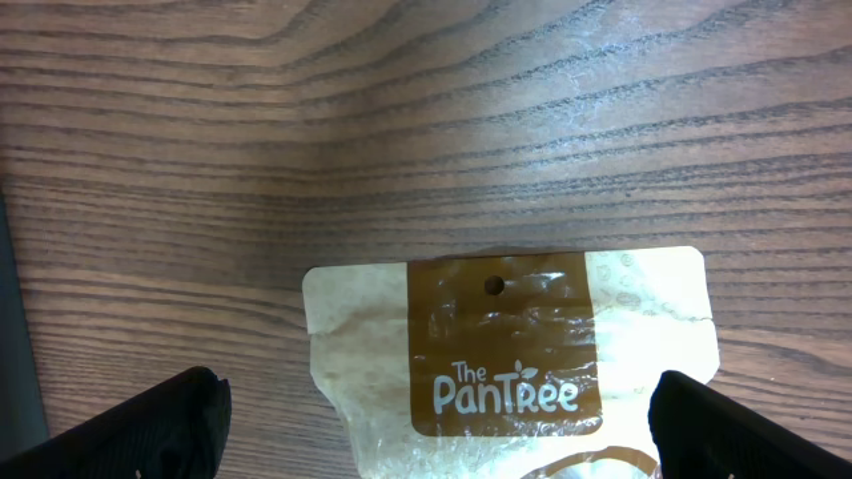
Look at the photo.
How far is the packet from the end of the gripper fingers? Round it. About 7 cm.
